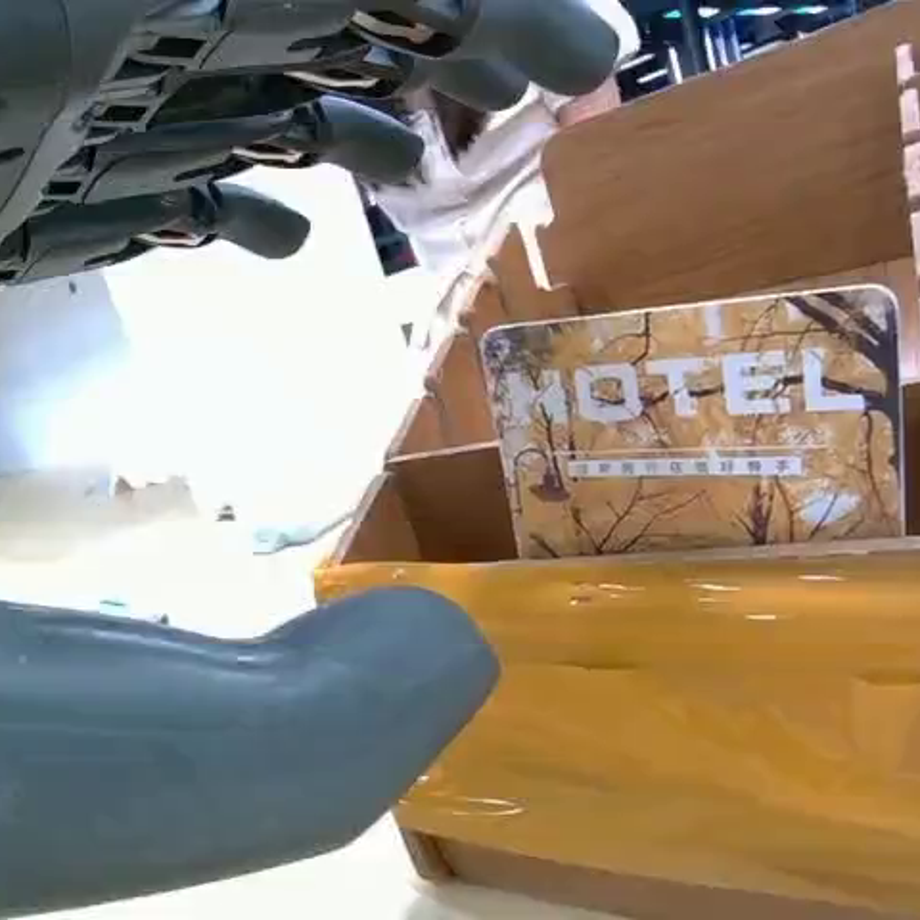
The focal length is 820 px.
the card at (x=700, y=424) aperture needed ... 34 mm
